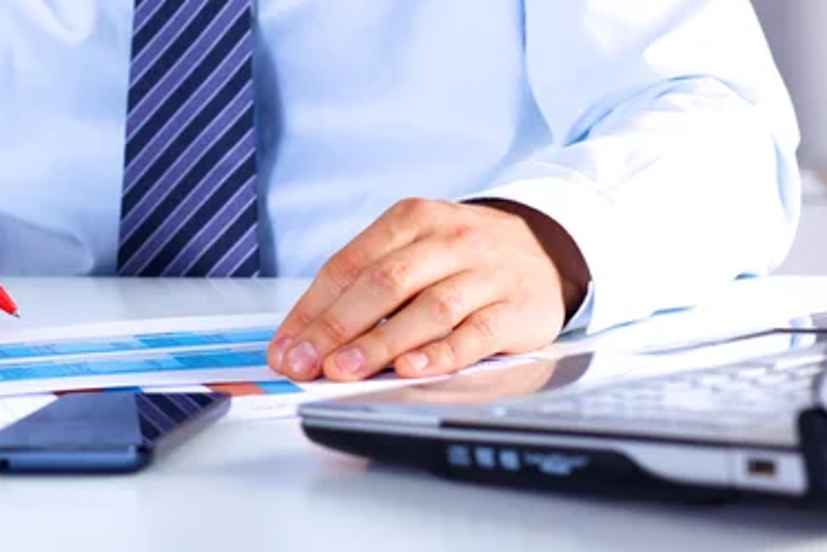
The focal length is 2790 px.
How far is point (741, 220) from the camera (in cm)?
161.1
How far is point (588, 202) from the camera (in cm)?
151.3
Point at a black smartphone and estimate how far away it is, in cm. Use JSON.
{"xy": [98, 433], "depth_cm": 117.3}
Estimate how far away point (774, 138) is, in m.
1.682
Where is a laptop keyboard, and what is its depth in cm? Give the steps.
Location: (690, 397)
Edges: (495, 411), (814, 384)
Apparent span = √((814 - 495)² + (411 - 384)²) = 320 px
Physical span ≈ 12.8 cm
Depth = focal length × physical span / apparent span = 2790 × 12.8 / 320 = 111.6 cm
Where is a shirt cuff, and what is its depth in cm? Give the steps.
Location: (588, 238)
Edges: (537, 167), (632, 320)
Apparent span = √((632 - 537)² + (320 - 167)²) = 180 px
Physical span ≈ 9.6 cm
Depth = focal length × physical span / apparent span = 2790 × 9.6 / 180 = 148.8 cm
